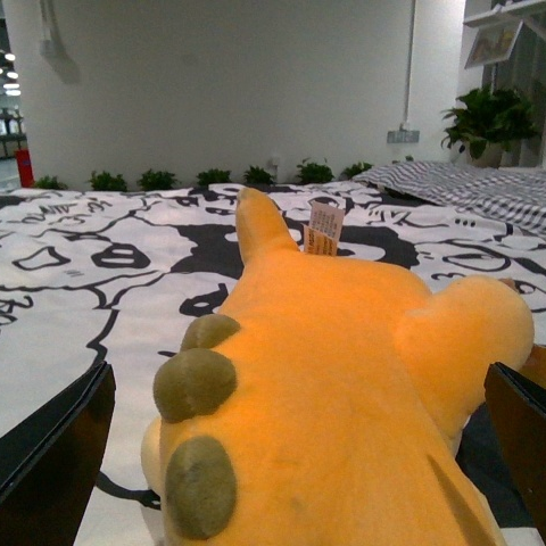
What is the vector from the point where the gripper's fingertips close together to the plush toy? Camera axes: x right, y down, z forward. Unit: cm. [2.1, 0.9, 4.4]
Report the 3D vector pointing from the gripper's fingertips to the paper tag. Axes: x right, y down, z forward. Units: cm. [3.2, -5.3, 17.7]
